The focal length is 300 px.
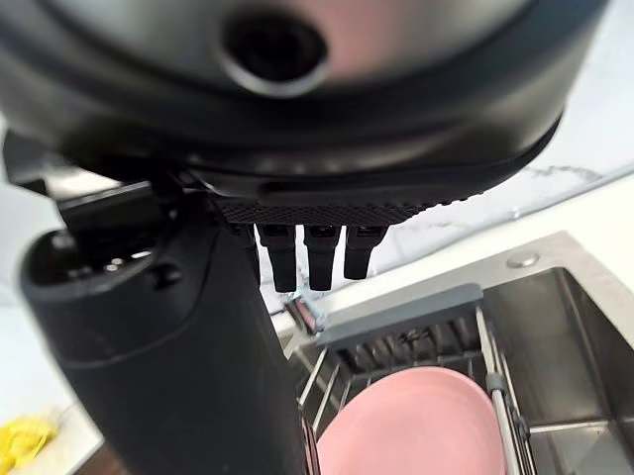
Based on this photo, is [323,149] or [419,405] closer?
[323,149]

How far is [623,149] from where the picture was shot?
0.362m

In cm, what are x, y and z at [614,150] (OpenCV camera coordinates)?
(36.9, -12.1, 36.5)

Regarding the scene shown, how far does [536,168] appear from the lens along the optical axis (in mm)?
399

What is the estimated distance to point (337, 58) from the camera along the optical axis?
1.62 inches

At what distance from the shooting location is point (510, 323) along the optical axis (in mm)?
286

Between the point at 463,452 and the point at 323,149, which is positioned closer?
the point at 323,149

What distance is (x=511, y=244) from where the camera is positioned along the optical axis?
360 millimetres

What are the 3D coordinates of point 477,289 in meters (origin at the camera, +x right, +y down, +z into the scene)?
(0.162, 0.041, 0.300)

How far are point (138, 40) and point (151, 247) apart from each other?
0.031m

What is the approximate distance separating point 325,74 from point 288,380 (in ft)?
0.224

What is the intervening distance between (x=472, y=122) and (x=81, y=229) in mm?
65

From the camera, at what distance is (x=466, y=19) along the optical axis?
0.125 ft

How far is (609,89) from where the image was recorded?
33.9 centimetres

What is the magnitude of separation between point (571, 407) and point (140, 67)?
373 mm

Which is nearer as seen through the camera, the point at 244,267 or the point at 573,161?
the point at 244,267

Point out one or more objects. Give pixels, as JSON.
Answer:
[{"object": "plate", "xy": [426, 427]}]

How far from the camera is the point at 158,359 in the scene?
4.7 cm
